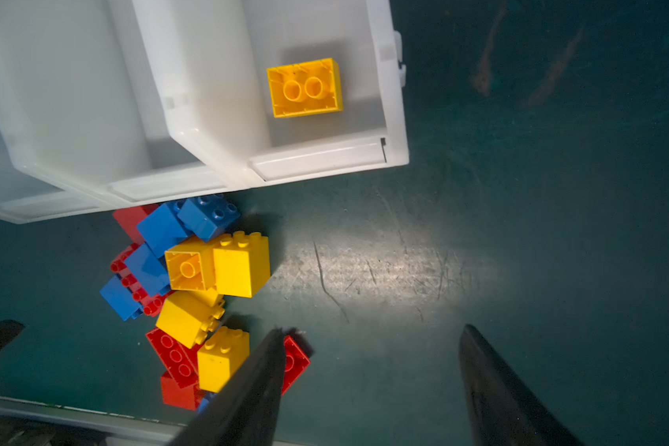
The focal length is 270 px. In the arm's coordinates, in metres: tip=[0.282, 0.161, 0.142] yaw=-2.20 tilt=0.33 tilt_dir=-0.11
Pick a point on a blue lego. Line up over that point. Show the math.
Blue lego: pixel (208, 214)
Spot straight below the gripper: (388, 229)
Offset right in the image ≈ -0.145 m
Offset up in the image ≈ 0.013 m
Image right, in the arm's axes = (cos(yaw), sin(yaw)) = (cos(-2.20), sin(-2.20)) = (-0.589, -0.808)
Image up, in the arm's axes = (-sin(yaw), cos(yaw)) = (0.808, -0.589)
Move = offset right × image right + offset up × image up = -0.145 × (-0.589, -0.808) + 0.013 × (0.808, -0.589) = (0.096, 0.110) m
Goal = tip + move = (0.282, 0.161) + (0.096, 0.110) = (0.378, 0.271) m
Distance to move = √(0.096² + 0.110²) = 0.146 m
Lined up already (within 0.02 m)? 0.146 ≥ 0.02, so no
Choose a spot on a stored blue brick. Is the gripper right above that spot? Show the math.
Stored blue brick: pixel (163, 231)
Spot straight below the gripper: (388, 229)
Offset right in the image ≈ -0.185 m
Offset up in the image ≈ -0.001 m
Image right, in the arm's axes = (cos(yaw), sin(yaw)) = (cos(-2.20), sin(-2.20)) = (-0.589, -0.808)
Image up, in the arm's axes = (-sin(yaw), cos(yaw)) = (0.808, -0.589)
Move = offset right × image right + offset up × image up = -0.185 × (-0.589, -0.808) + (-0.001) × (0.808, -0.589) = (0.108, 0.150) m
Goal = tip + move = (0.282, 0.161) + (0.108, 0.150) = (0.390, 0.311) m
Distance to move = √(0.108² + 0.150²) = 0.185 m
Lined up (within 0.02 m)? 0.185 ≥ 0.02, so no
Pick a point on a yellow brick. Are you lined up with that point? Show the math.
Yellow brick: pixel (223, 353)
Spot straight below the gripper: (388, 229)
Offset right in the image ≈ -0.147 m
Offset up in the image ≈ -0.109 m
Image right, in the arm's axes = (cos(yaw), sin(yaw)) = (cos(-2.20), sin(-2.20)) = (-0.589, -0.808)
Image up, in the arm's axes = (-sin(yaw), cos(yaw)) = (0.808, -0.589)
Move = offset right × image right + offset up × image up = -0.147 × (-0.589, -0.808) + (-0.109) × (0.808, -0.589) = (-0.001, 0.183) m
Goal = tip + move = (0.282, 0.161) + (-0.001, 0.183) = (0.281, 0.344) m
Distance to move = √((-0.001)² + 0.183²) = 0.183 m
Lined up (within 0.02 m)? 0.183 ≥ 0.02, so no
